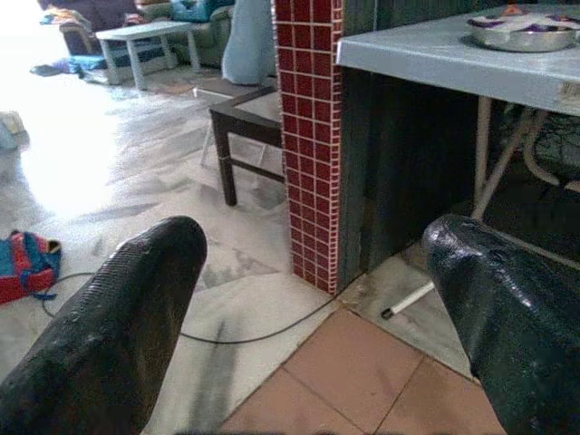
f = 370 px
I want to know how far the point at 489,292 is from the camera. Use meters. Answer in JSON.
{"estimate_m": 0.072}
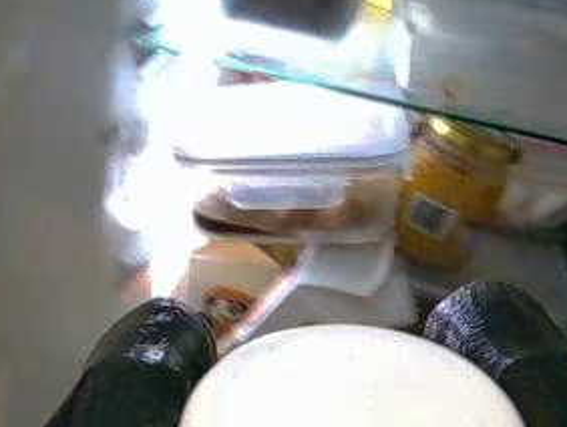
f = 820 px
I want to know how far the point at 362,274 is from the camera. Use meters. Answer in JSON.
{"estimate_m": 0.442}
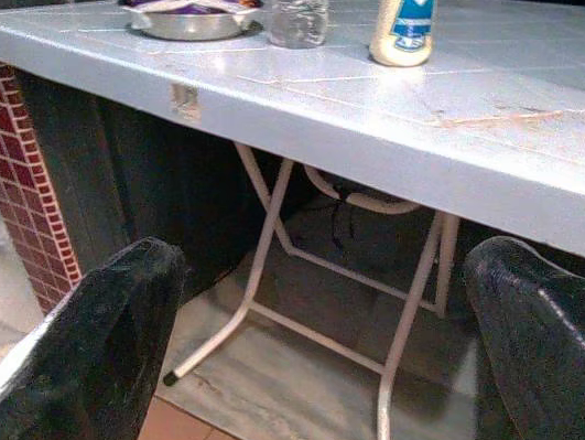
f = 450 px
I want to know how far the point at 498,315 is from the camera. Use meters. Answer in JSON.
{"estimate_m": 0.084}
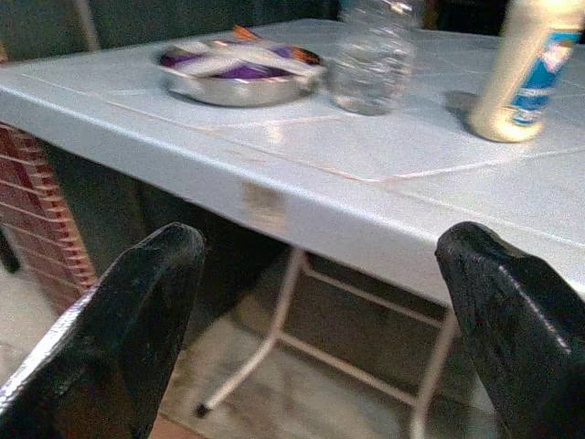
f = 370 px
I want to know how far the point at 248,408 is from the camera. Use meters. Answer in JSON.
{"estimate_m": 0.831}
